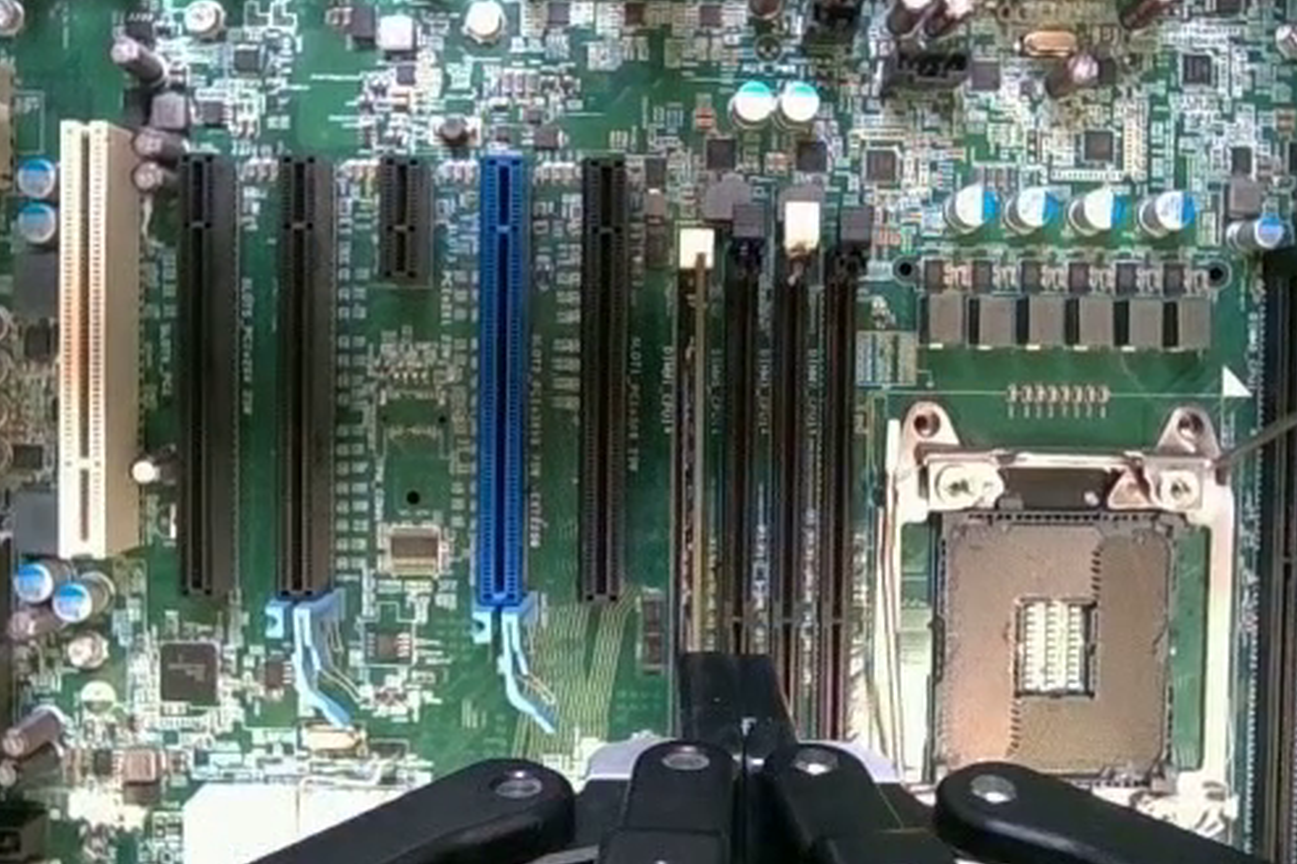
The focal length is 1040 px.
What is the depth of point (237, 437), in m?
0.21
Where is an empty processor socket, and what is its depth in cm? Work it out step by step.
Location: (1067, 631)
Endpoints: (946, 638), (1167, 648)
Size in pixels = √((1167 - 946)² + (648 - 638)²) = 221 px
True size ≈ 4.7 cm
Depth = focal length × true size / size in pixels = 1040 × 4.7 / 221 = 22.1 cm
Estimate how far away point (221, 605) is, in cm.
21.7
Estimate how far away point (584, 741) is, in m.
0.22
